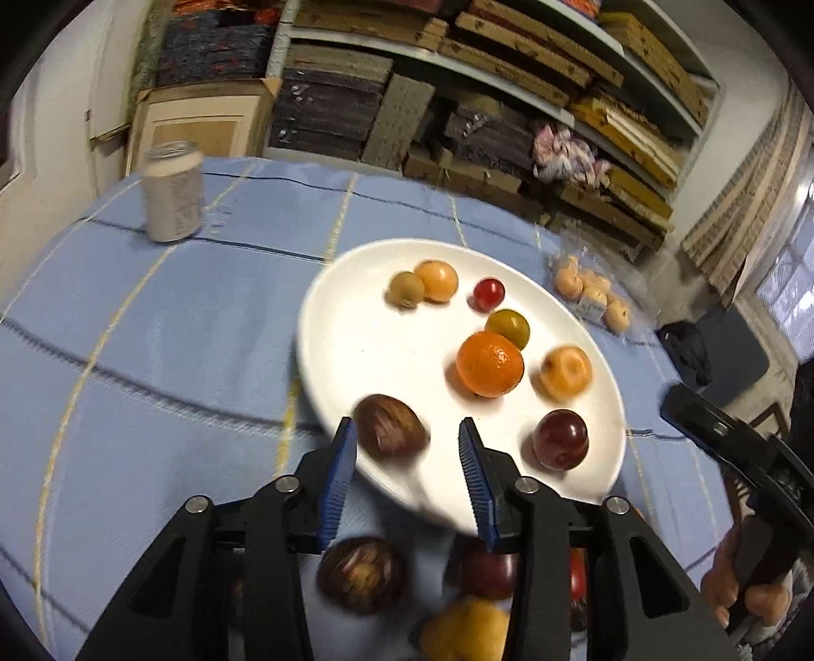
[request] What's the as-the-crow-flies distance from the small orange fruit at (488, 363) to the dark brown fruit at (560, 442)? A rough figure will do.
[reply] 0.07 meters
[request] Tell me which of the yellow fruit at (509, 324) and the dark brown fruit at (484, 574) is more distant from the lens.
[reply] the yellow fruit
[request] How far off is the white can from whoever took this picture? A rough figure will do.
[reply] 0.18 meters
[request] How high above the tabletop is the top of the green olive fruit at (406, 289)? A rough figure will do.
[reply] 0.03 meters
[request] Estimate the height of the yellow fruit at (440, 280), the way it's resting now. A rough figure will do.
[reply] 0.03 meters
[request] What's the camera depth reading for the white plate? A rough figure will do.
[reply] 0.21 meters
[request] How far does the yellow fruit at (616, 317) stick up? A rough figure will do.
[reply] 0.03 meters
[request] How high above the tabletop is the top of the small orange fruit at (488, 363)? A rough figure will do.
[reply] 0.05 meters
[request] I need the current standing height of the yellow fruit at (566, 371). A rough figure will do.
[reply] 0.05 meters
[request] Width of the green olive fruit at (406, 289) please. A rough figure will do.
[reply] 0.03 meters
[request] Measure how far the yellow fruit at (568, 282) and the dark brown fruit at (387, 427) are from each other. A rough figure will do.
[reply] 0.34 meters
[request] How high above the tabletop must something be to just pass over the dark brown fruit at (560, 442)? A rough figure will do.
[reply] 0.05 meters
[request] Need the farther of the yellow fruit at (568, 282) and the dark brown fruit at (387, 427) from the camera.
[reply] the yellow fruit
